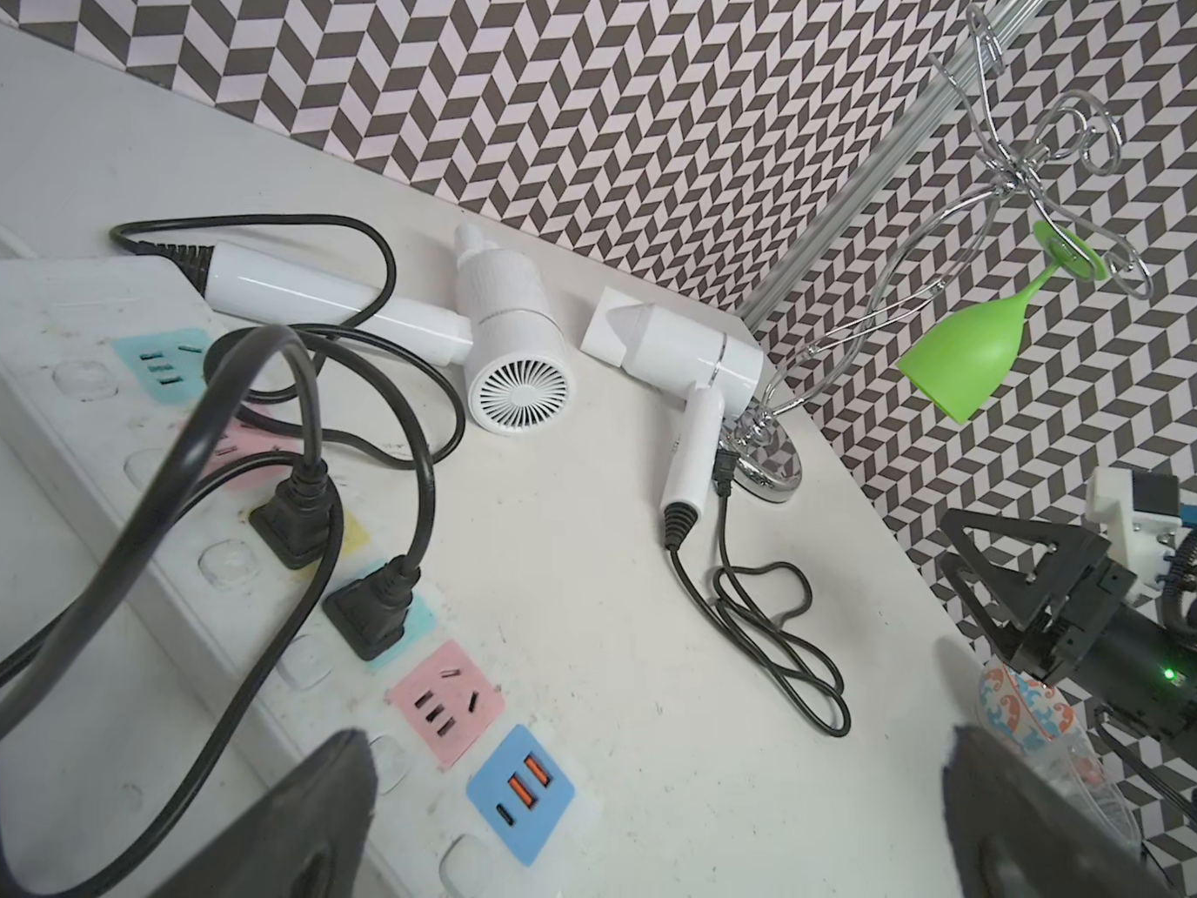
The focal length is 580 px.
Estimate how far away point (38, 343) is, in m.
0.219
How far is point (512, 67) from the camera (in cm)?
52.2
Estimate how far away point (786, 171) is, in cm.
80.1
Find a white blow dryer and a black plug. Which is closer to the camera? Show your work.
White blow dryer: pixel (703, 363), depth ≈ 52.1 cm
Black plug: pixel (366, 609), depth ≈ 21.7 cm
Compare the depths: 21.7 < 52.1
Closer: black plug
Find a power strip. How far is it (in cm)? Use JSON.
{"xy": [70, 345], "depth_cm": 22.5}
